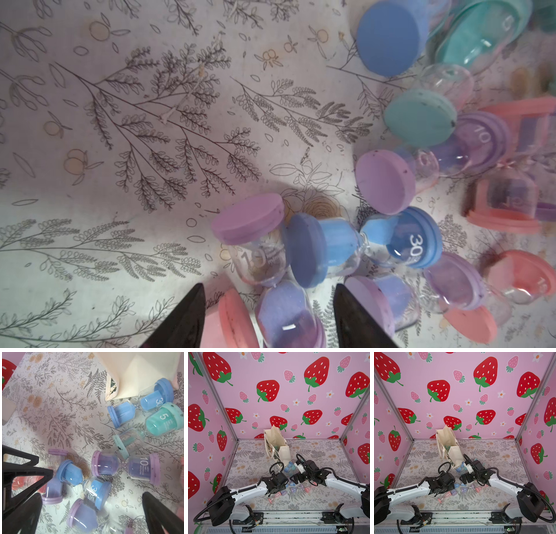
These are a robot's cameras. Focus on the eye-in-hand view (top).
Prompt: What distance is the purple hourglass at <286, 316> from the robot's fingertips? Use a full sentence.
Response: Measured at the fingertips, my distance to the purple hourglass at <286, 316> is 3.6 centimetres.

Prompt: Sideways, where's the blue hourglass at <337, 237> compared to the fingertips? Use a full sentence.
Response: I need to move sideways to line up with the blue hourglass at <337, 237>, and the move is 4.1 centimetres right.

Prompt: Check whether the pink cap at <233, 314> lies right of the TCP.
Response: Nope

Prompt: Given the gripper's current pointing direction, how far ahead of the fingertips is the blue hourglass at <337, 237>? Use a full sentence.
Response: Moving straight along its axis, the tool tip reaches the level of the blue hourglass at <337, 237> after 2.9 centimetres.

